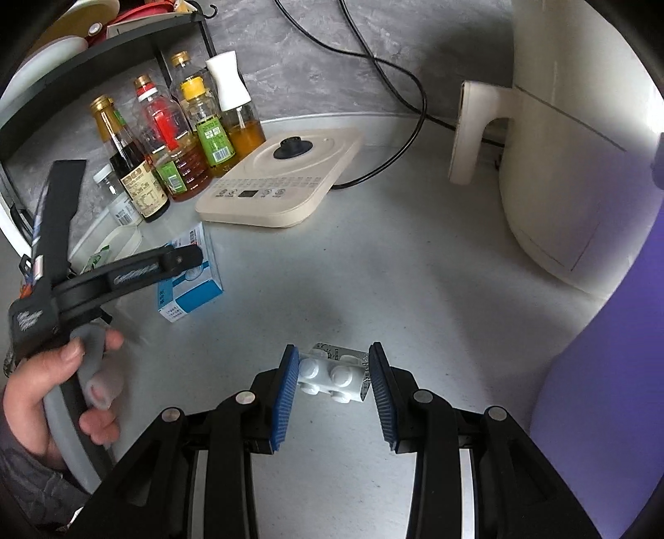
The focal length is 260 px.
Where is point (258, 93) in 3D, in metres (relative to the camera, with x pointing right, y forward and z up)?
(-0.129, 0.343, 0.338)

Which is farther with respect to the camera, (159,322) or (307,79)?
(307,79)

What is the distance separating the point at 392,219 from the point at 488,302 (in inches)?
4.71

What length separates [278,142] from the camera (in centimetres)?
35.7

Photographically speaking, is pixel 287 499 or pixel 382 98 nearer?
pixel 287 499

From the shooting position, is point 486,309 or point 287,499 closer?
point 287,499

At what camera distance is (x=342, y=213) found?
255 millimetres

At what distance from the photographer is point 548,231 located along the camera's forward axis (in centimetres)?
14.1

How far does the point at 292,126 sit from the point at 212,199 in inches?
8.11

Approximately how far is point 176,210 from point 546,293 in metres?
0.50

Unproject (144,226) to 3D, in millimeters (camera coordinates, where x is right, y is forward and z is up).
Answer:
(-329, 351, 102)

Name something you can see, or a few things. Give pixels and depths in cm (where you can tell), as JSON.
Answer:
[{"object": "cream air fryer", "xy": [573, 158]}, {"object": "white pill blister pack", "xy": [332, 377], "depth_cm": 11.5}]

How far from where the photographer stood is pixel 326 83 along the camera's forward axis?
0.30m

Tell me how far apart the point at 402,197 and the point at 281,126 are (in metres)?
0.27

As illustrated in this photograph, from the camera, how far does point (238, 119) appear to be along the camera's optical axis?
1.082 ft

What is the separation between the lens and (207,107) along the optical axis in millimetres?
292

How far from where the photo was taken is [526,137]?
132 mm

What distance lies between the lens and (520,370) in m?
0.13
